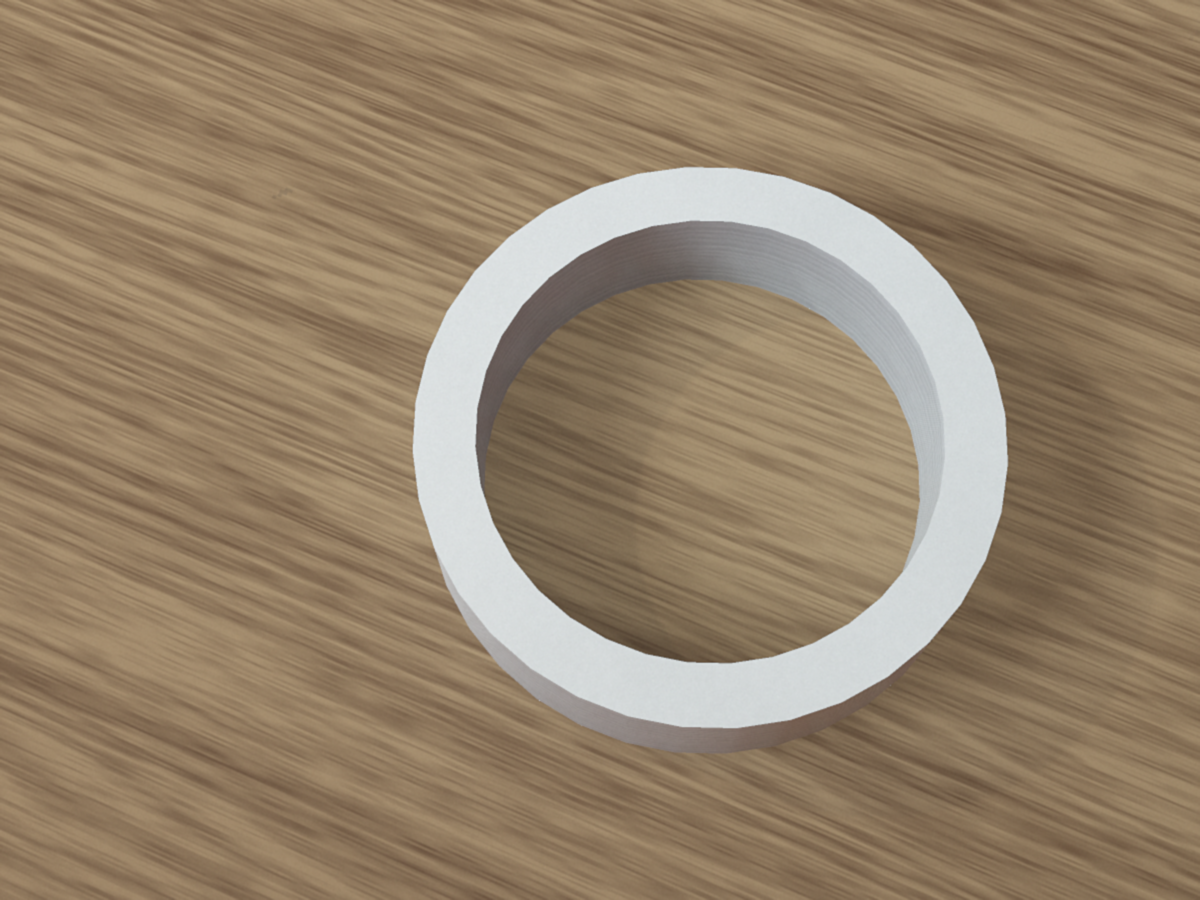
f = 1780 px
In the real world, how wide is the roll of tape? The roll of tape: about 9.6 cm.
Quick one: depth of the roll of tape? 30.9 cm or so.
